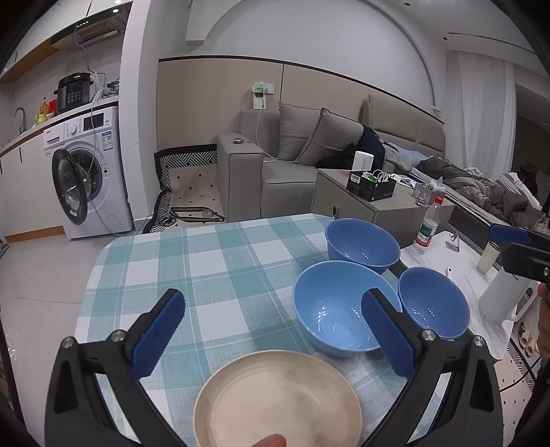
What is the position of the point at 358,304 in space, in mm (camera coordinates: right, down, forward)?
(147, 130, 327)

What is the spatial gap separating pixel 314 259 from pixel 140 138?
3.907 ft

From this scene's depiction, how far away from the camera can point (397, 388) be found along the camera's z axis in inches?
8.35

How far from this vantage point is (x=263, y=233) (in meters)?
0.55

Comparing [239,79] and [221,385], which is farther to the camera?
[239,79]

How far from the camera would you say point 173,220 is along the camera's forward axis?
1361 mm

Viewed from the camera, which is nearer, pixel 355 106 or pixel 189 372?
pixel 189 372

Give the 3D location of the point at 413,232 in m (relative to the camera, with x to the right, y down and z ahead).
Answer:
(0.615, 0.019, 0.781)

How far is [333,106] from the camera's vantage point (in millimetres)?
1726

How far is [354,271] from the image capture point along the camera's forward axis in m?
0.33

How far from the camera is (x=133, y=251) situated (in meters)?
0.43

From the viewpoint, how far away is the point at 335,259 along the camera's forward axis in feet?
1.27

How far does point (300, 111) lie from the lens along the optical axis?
1413 millimetres

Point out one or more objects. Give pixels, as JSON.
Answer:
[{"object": "white kettle", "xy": [505, 299]}]

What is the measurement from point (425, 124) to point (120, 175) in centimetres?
334.1

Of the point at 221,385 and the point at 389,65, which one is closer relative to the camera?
the point at 221,385

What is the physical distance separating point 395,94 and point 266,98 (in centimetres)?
162.5

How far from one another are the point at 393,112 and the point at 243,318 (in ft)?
8.11
